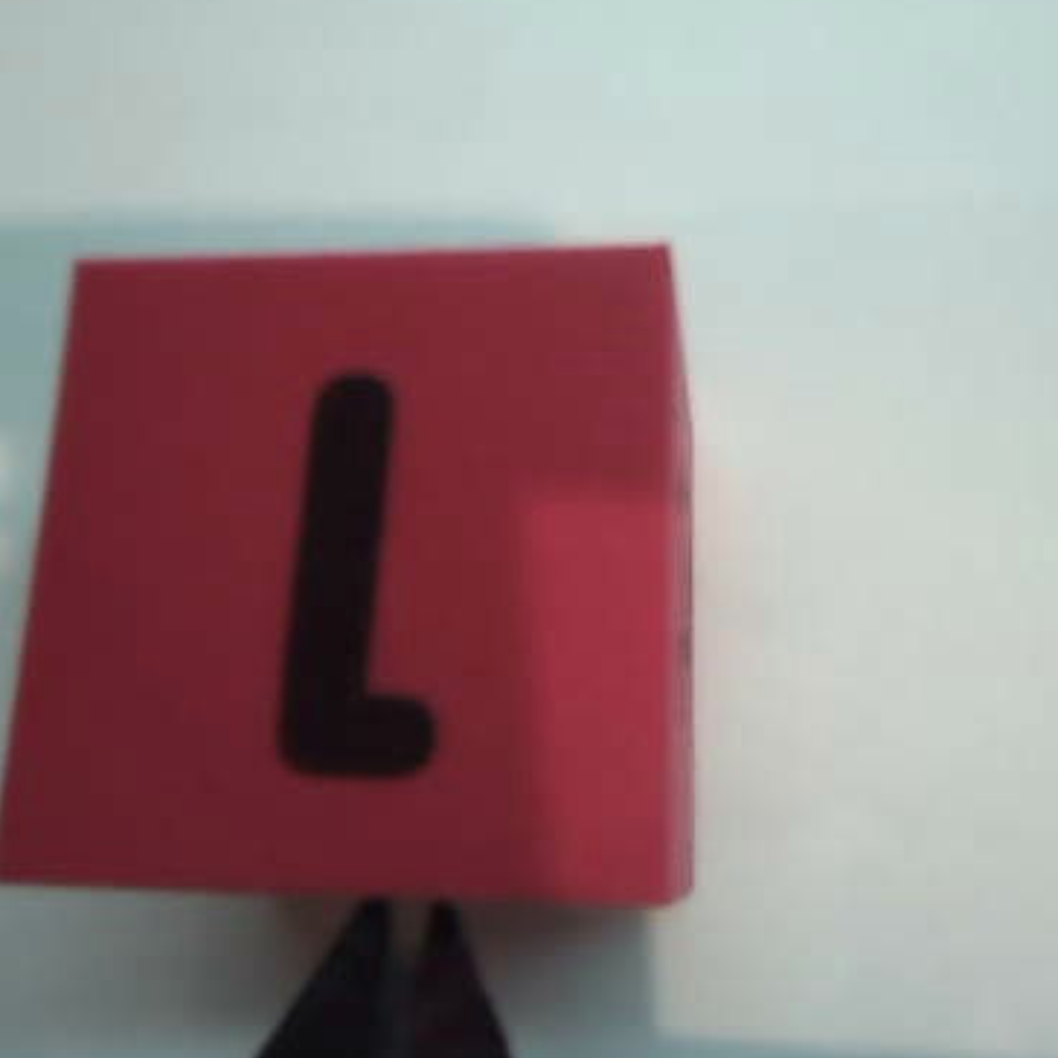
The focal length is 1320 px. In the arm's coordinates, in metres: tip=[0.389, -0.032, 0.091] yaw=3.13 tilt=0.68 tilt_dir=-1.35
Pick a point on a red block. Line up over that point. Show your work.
Red block: at (356, 640)
Spot straight below the gripper: (538, 838)
Error right in the image ≈ -0.001 m
Error up in the image ≈ 0.022 m
Image right, in the arm's axes = (cos(yaw), sin(yaw)) = (cos(3.13), sin(3.13)) = (-1.000, 0.012)
Image up, in the arm's axes = (-sin(yaw), cos(yaw)) = (-0.012, -1.000)
Move = error right × image right + error up × image up = -0.001 × (-1.000, 0.012) + 0.022 × (-0.012, -1.000) = (0.001, -0.022) m
New position = tip + move = (0.389, -0.032) + (0.001, -0.022) = (0.390, -0.054) m
Distance to move = √(0.001² + (-0.022)²) = 0.022 m
Lined up before the move (within 0.02 m)? 0.022 ≥ 0.02, so no
